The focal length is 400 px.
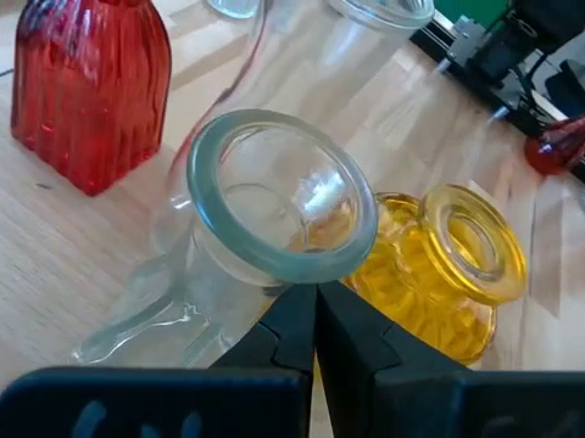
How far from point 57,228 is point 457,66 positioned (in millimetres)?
553

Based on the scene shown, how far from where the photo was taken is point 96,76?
0.15 m

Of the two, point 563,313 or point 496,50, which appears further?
point 496,50

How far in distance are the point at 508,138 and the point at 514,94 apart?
0.07 metres

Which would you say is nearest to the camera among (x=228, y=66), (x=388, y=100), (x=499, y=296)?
(x=499, y=296)

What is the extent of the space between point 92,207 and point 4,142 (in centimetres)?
6.2

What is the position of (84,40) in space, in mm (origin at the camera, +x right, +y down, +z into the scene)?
(-79, -68, 147)

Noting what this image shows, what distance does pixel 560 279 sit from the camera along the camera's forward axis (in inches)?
16.58

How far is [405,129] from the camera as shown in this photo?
0.44 m

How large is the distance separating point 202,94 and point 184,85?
0.63 inches

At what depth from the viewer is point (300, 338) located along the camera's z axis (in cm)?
6.7

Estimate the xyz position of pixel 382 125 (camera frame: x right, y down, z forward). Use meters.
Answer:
(0.095, -0.099, 0.425)

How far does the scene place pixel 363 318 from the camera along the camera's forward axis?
3.02 inches

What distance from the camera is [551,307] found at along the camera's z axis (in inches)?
15.26

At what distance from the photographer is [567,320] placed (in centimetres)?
38.8

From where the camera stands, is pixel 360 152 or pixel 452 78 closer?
pixel 360 152

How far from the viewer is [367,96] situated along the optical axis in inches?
17.44

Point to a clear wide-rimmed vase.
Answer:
[279,194]
